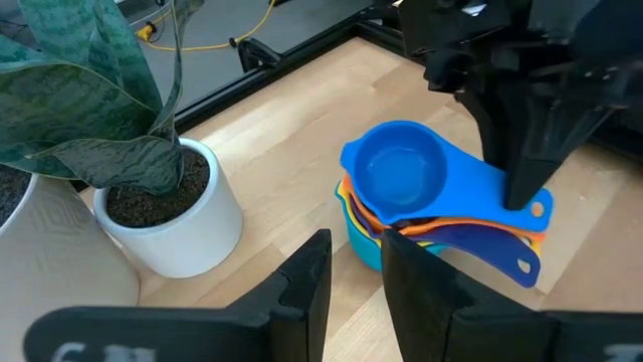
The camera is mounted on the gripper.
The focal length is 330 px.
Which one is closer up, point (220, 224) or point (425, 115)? point (220, 224)
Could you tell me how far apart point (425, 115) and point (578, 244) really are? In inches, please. 8.0 inches
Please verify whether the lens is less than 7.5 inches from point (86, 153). yes
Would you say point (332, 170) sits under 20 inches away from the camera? yes
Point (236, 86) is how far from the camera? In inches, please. 16.7 inches
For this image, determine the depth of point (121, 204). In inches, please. 9.6 inches
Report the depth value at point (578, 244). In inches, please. 10.7 inches
